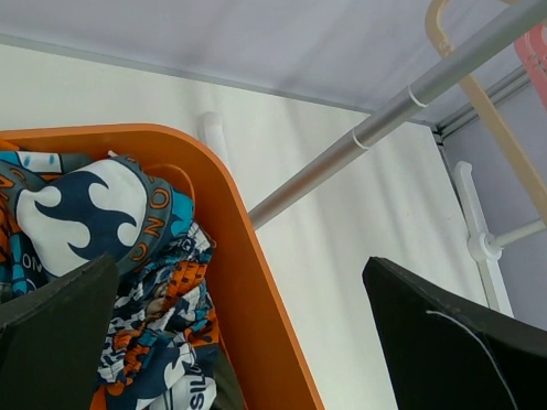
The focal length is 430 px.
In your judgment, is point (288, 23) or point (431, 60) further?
point (431, 60)

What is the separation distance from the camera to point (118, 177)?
1.108 feet

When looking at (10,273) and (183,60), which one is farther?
(183,60)

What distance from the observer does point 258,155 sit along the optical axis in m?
0.660

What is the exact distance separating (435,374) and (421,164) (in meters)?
0.826

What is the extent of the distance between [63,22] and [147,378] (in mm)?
470

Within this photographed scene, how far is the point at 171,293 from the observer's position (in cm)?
36.7

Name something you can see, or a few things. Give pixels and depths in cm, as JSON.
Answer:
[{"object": "patterned shorts", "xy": [83, 203], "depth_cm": 31.5}]

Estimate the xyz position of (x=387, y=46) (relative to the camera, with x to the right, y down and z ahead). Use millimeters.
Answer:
(187, -261, 722)

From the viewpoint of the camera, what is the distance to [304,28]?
64.6 cm

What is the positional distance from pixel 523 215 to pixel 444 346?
883 mm

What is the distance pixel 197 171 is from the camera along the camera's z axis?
411mm

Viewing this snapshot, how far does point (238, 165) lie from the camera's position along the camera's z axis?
63.2 centimetres

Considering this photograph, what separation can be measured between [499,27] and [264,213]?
28.6 centimetres

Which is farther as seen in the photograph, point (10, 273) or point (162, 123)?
point (162, 123)

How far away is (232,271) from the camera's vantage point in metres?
0.400

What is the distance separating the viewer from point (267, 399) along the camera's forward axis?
0.373 meters

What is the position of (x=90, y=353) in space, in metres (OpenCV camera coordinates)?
(-0.052, 0.043, 0.119)
